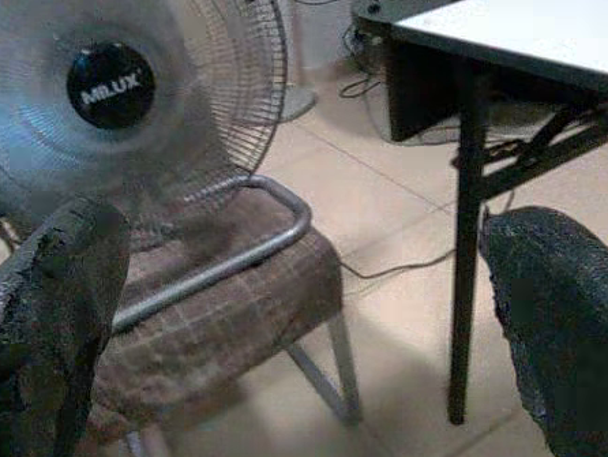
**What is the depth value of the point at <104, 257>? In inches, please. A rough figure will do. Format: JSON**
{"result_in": 3}

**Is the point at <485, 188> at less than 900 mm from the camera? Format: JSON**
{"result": true}

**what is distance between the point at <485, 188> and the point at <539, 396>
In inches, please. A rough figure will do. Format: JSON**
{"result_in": 24}

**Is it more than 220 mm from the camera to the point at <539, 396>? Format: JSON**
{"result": false}

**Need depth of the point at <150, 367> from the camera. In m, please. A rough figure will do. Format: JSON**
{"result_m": 0.65}

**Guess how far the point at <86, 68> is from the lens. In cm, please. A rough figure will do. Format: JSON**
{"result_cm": 51}

